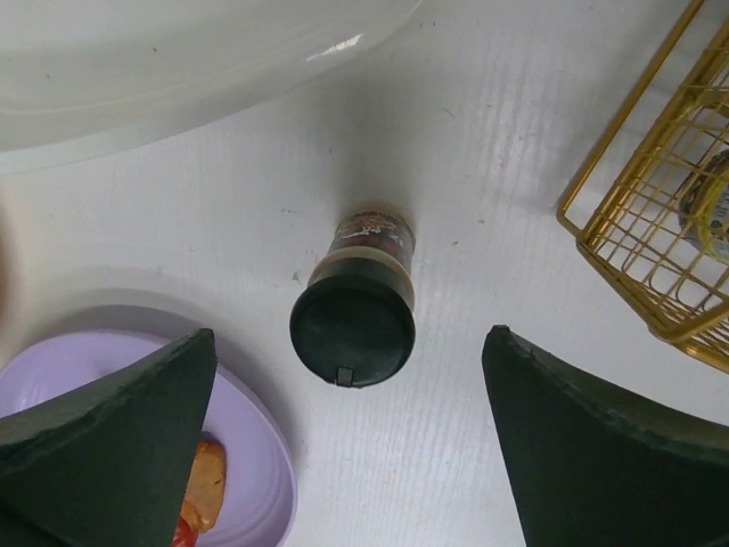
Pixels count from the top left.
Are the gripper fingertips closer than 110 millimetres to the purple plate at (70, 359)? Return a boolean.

false

